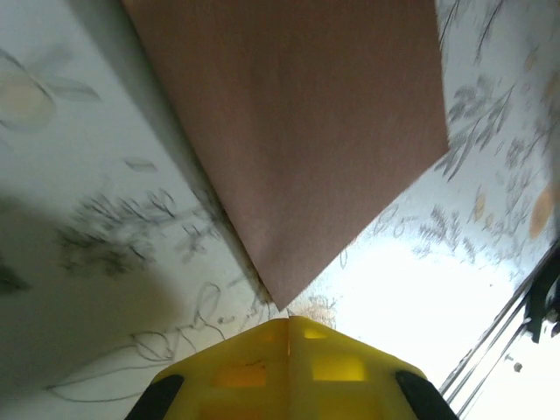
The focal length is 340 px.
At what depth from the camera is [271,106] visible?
83mm

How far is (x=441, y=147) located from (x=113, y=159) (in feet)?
0.40

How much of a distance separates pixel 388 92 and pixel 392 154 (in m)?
0.02

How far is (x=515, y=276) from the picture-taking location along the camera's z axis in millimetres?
239

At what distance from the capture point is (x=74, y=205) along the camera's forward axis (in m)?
0.06

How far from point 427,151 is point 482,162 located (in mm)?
52

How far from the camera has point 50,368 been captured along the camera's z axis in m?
0.07

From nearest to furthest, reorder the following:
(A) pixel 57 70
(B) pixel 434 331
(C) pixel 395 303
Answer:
1. (A) pixel 57 70
2. (C) pixel 395 303
3. (B) pixel 434 331

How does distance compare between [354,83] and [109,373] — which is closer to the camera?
[109,373]

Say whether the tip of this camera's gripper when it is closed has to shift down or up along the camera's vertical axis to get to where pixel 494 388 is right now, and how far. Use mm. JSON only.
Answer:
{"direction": "down", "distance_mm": 111}

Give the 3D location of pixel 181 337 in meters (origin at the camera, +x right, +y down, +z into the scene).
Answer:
(-0.025, 0.031, 0.084)

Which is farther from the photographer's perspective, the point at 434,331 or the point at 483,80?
the point at 434,331

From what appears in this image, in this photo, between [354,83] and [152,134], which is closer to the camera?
[152,134]

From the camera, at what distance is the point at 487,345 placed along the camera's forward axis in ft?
0.78

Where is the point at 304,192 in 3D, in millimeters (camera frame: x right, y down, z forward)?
(6, -5, 97)

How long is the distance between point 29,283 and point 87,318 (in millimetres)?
13

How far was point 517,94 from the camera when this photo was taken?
16.9cm

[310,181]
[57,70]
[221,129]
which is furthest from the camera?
[310,181]

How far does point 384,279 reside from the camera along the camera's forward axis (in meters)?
0.13

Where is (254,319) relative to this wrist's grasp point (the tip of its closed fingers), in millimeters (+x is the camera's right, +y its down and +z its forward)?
(-10, -3, 4)

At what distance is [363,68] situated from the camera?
0.10 m

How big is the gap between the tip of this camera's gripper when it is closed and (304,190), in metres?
0.04

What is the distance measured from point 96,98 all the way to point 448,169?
13.3 cm

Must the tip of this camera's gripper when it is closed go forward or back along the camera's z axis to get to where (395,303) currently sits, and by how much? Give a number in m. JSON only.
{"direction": "forward", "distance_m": 0.051}

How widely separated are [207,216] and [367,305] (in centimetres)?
8.0

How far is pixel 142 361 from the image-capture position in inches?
3.11

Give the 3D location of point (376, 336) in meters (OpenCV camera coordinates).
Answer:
(0.039, 0.053, 0.142)
